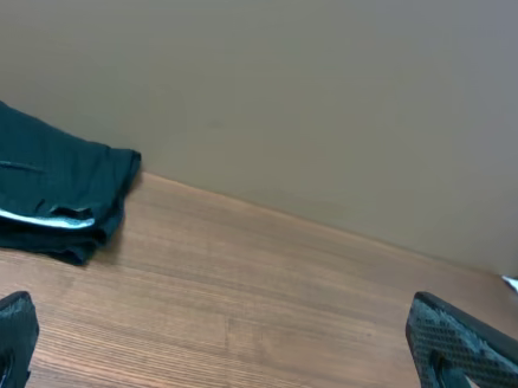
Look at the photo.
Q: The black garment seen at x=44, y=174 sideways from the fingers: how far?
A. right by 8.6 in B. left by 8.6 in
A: B
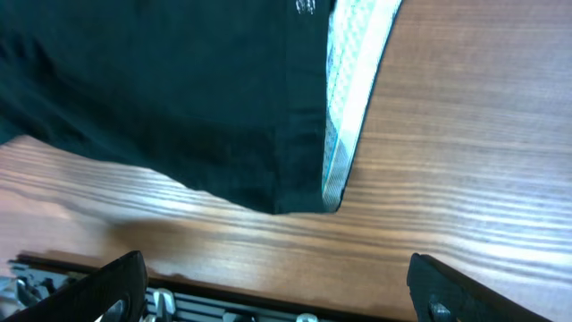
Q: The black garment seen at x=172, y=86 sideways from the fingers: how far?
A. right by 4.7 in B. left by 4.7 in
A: B
